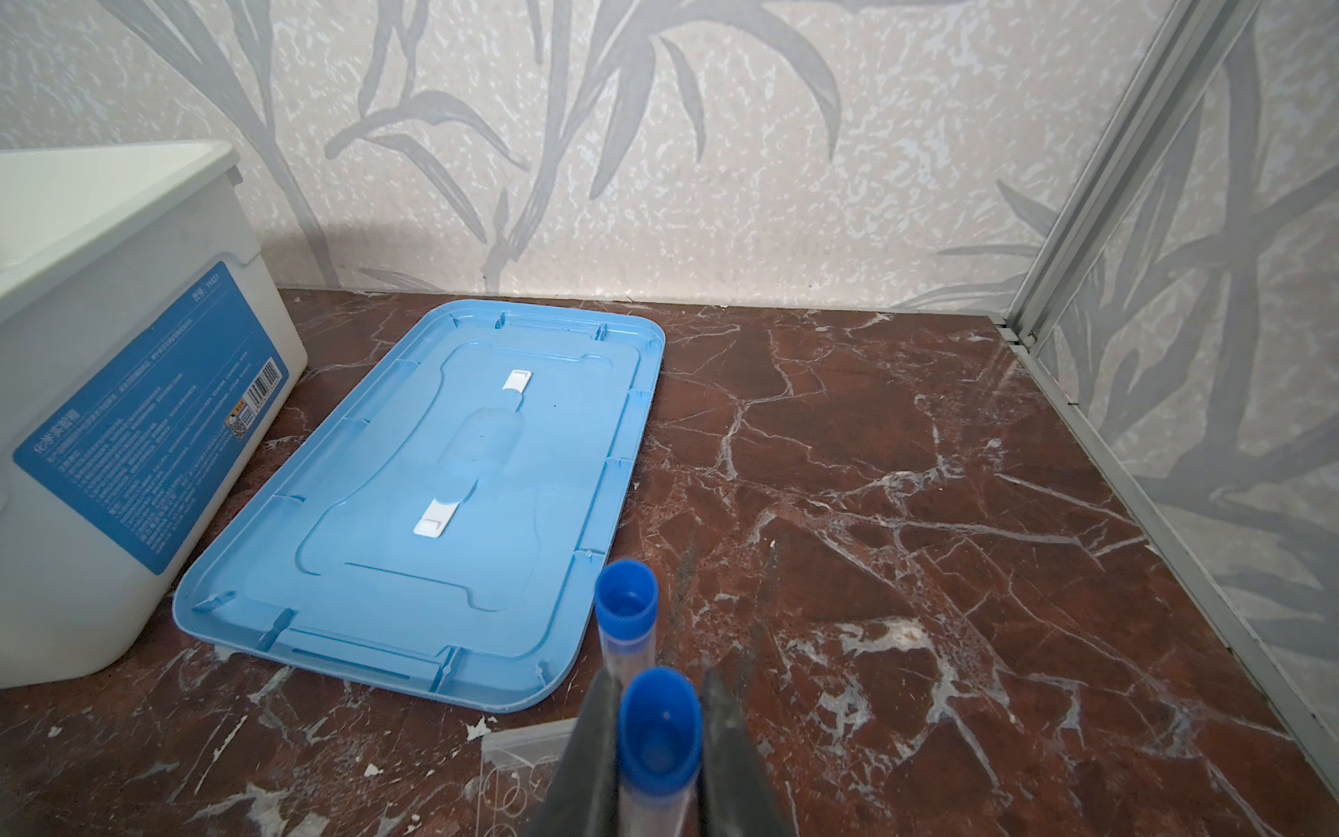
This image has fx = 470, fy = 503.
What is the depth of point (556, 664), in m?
0.258
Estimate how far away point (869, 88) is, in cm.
41.6
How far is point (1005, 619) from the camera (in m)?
0.275
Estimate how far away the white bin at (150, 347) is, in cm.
31.1
